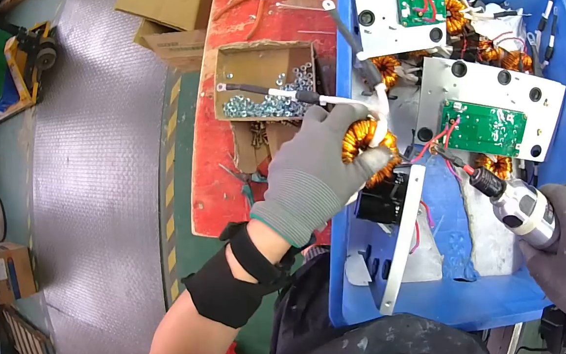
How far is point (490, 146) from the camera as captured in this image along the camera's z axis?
41.1 cm

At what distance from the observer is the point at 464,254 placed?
49.0cm

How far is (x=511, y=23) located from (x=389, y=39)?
0.287 m

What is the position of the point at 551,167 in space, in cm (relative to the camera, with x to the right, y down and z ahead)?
(48.5, -1.3, 38.3)

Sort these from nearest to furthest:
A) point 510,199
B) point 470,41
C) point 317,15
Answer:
point 510,199 < point 470,41 < point 317,15

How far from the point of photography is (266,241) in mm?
246

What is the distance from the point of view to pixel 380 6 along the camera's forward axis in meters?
0.374

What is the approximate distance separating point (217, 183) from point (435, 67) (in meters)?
0.447

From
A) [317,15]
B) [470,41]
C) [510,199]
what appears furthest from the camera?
[317,15]

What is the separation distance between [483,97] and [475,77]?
34mm

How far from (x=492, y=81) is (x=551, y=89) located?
0.120m

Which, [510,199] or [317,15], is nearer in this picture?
[510,199]

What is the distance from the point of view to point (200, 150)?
1.927 feet

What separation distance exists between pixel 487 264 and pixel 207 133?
0.615 metres

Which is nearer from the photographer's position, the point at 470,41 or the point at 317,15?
the point at 470,41

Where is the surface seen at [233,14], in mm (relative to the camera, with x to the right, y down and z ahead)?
(-116, -352, 583)

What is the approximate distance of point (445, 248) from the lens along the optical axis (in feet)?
1.647

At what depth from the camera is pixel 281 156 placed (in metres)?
0.287

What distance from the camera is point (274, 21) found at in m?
0.566

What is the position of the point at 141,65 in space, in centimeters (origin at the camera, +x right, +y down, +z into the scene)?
(-81.8, -61.2, 148.2)

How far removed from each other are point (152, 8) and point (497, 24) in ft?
3.114

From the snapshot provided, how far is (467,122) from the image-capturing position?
1.345ft
